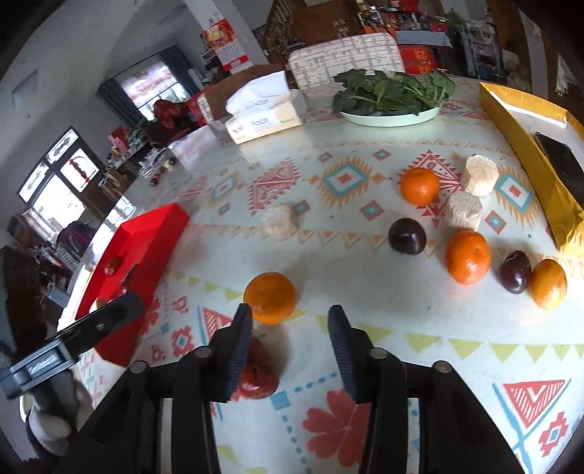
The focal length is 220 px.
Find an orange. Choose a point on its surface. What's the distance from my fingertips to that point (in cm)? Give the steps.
Where the fingertips would meet: pixel (290, 313), depth ~ 12.9 cm
Orange: pixel (270, 297), depth ~ 14.1 cm
Forward = object depth - fingertip depth = 14.1 - 12.9 = 1.2 cm
Right of the fingertips ~ -1.3 cm
Down from the fingertips ~ -0.7 cm
Straight-line distance = sqrt(forward**2 + right**2 + down**2) = sqrt(1.2**2 + (-1.3)**2 + (-0.7)**2) = 1.9 cm
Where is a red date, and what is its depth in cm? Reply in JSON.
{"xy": [257, 376], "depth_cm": 12.5}
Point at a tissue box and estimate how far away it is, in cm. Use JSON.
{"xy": [263, 116], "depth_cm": 33.6}
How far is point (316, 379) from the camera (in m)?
0.124
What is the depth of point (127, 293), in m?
0.129
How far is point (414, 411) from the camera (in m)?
0.088
